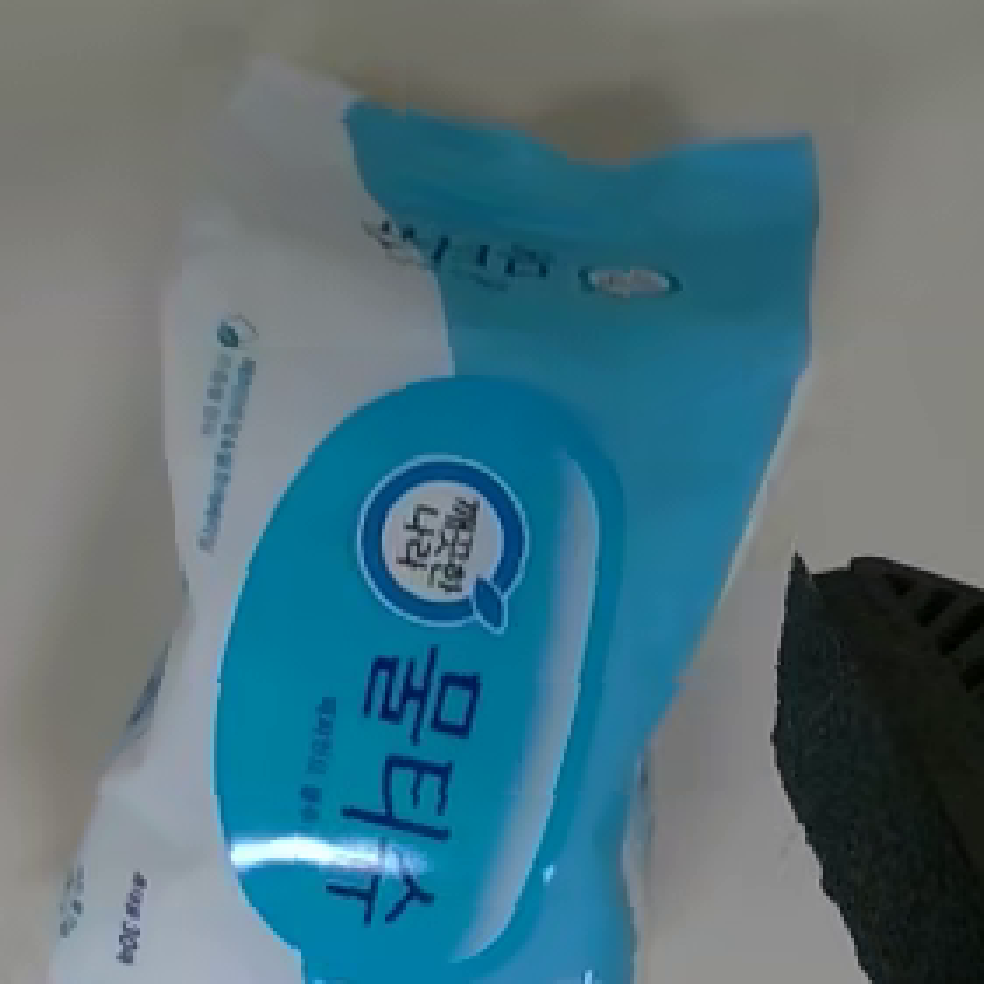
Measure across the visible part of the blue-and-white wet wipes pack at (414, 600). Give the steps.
Physical span ≈ 6.3 cm
Endpoints: (180, 543), (683, 666)
Span in pixels = sqrt((683 - 180)^2 + (666 - 543)^2) = 518 px
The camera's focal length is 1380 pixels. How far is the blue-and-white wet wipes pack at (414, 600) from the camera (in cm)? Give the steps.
Distance from the camera = focal length * physical span / span in pixels = 1380 * 6.3 / 518 = 16.8 cm
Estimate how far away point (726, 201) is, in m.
0.18
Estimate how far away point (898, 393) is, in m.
0.21
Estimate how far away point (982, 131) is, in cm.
20.0
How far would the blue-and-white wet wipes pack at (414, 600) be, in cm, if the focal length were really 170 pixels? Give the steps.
Distance from the camera = focal length * physical span / span in pixels = 170 * 6.3 / 518 = 2.1 cm
